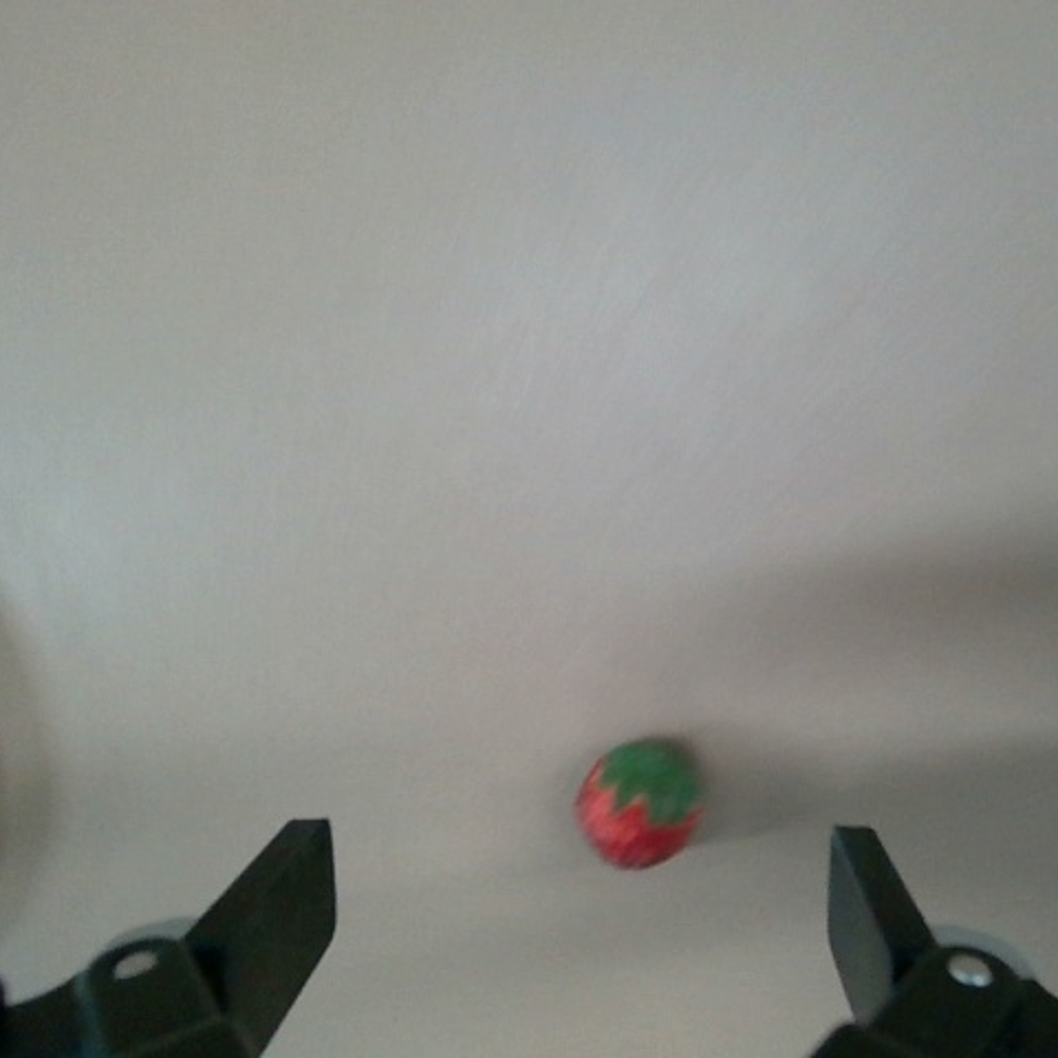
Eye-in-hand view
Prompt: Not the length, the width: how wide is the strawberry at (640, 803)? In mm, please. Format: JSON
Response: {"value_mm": 34}

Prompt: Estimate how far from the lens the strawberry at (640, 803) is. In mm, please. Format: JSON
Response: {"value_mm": 221}

